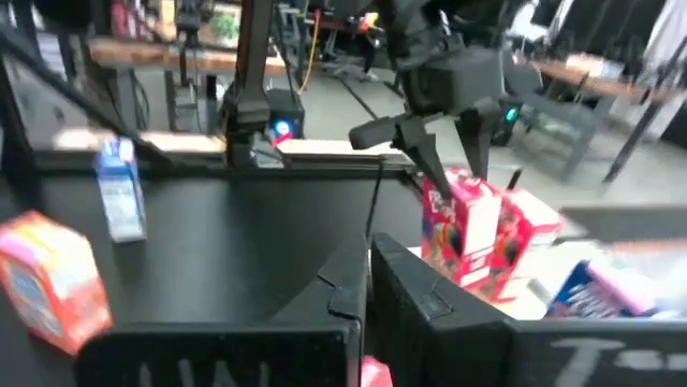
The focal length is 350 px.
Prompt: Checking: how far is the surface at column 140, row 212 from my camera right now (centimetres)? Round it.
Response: Roughly 48cm.

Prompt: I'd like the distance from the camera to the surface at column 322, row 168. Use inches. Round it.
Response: Looks like 29in.

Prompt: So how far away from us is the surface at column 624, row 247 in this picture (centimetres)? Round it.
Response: Around 224cm.

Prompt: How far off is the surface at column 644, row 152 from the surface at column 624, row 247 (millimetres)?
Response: roughly 2592mm

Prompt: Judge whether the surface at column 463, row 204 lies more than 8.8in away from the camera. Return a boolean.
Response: True

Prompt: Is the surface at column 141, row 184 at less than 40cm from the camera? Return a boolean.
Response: False

